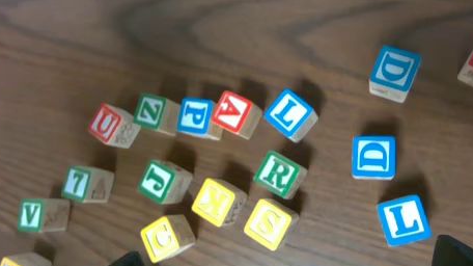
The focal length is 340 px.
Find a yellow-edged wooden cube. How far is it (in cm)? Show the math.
Location: (219, 201)
Edges: (200, 192), (238, 213)
Size in the image = √((238 - 200)² + (213 - 192)²) = 43 px
Actual size ≈ 3.7 cm
Distance from the camera = focal length · actual size / size in the image = 340 · 3.7 / 43 = 29.3 cm
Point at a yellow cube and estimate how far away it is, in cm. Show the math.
Location: (273, 219)
Edges: (259, 242), (280, 205)
Size in the image = √((280 - 259)² + (242 - 205)²) = 43 px
Actual size ≈ 3.3 cm
Distance from the camera = focal length · actual size / size in the image = 340 · 3.3 / 43 = 26.1 cm
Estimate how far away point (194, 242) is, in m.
0.308
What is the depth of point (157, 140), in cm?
33.4
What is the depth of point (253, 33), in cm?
32.2
